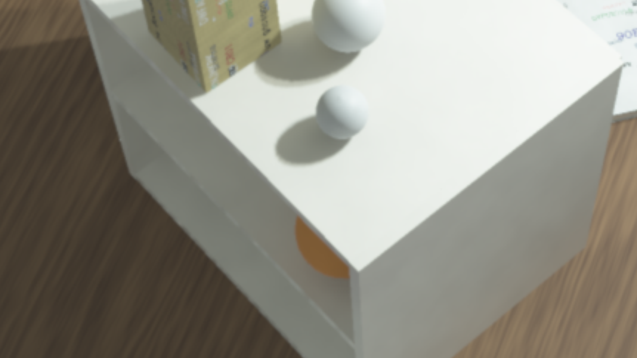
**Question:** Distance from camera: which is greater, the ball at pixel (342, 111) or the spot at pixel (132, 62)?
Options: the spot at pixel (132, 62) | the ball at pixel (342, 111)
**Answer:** the spot at pixel (132, 62)

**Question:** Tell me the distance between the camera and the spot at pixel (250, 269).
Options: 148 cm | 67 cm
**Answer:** 148 cm

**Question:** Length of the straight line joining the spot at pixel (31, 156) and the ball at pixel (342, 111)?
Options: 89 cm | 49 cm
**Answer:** 49 cm

